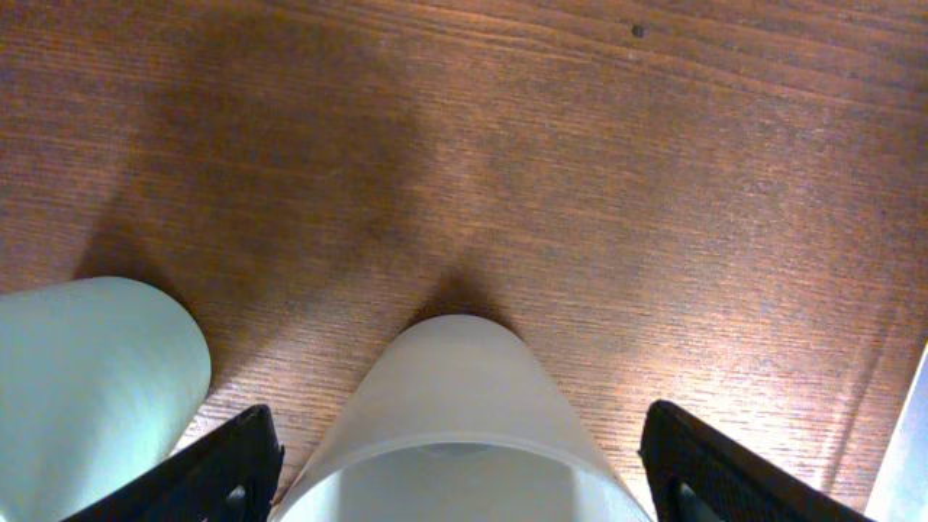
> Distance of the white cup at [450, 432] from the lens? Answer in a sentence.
That's 7.6 cm.
